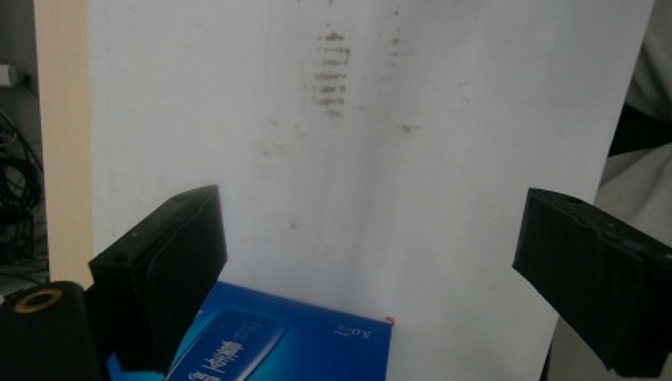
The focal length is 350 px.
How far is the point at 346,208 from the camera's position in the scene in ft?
1.081

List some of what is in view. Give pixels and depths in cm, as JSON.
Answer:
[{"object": "blue carton", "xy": [286, 340], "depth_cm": 29.4}]

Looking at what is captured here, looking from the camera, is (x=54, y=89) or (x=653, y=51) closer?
(x=653, y=51)

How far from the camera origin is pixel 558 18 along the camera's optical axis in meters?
0.266

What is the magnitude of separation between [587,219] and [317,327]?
11.05 inches

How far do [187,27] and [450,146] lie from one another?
273 millimetres

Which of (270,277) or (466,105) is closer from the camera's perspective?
(466,105)

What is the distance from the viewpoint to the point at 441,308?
0.327m

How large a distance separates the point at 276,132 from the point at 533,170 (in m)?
0.231

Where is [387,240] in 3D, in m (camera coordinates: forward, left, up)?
(0.326, -0.048, -0.047)

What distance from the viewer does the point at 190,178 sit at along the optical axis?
360 millimetres

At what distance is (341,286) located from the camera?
1.131 ft

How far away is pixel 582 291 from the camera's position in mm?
74

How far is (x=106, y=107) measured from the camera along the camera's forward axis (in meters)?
0.367

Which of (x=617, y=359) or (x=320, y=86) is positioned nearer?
(x=617, y=359)

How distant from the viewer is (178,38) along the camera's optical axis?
335 millimetres

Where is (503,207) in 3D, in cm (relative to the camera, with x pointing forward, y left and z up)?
(30.0, -14.6, -1.4)

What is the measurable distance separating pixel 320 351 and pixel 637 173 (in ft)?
1.363
